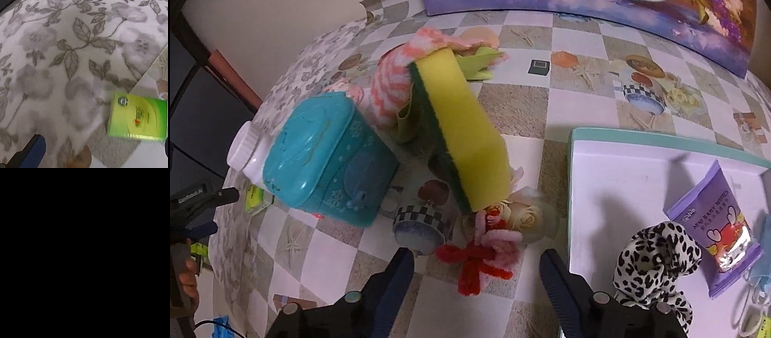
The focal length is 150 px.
- Depth difference? the point at (23, 124) vs. the green-yellow cardboard box at (137, 118).
A. 1.9cm
B. 3.9cm
- B
- I need to know if the point at (26, 10) is closer than 50cm to the camera.
A. Yes
B. No
- A
- If I'm looking through this camera, how far away is the point at (51, 71)?
A. 45.4cm
B. 13.7cm
C. 30.4cm
D. 20.4cm
- D
- Distance of the point at (51, 71) relative to the green-yellow cardboard box at (137, 118)?
A. 12.9cm
B. 22.2cm
- A
- What distance is the point at (40, 1) from the camera at?
A. 27.3cm
B. 17.2cm
C. 10.9cm
- A
